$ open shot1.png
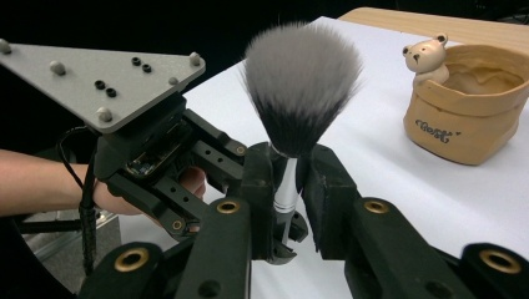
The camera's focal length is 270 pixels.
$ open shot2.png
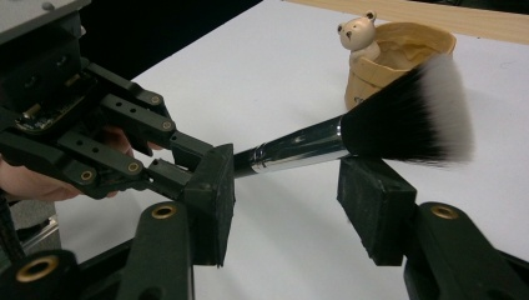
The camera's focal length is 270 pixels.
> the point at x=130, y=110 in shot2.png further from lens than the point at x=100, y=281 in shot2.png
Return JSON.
{"answer": true}
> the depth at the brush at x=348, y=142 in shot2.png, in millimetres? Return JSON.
{"answer_mm": 78}
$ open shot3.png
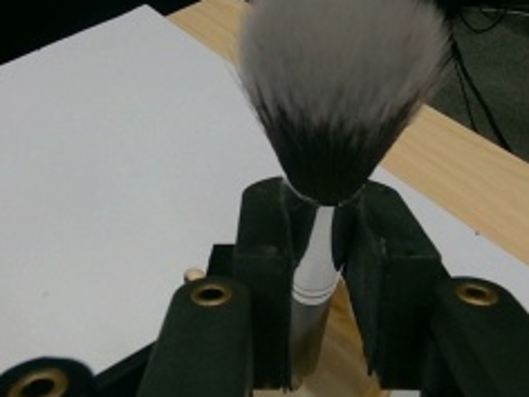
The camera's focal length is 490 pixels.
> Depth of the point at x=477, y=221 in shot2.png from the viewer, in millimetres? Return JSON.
{"answer_mm": 189}
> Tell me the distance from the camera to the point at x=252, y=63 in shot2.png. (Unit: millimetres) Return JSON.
{"answer_mm": 413}
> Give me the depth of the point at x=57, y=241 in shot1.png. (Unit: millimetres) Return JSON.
{"answer_mm": 1332}
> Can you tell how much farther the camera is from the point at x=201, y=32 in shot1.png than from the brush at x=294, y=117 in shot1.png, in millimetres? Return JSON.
{"answer_mm": 795}
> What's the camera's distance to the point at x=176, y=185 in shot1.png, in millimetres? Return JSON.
{"answer_mm": 161}
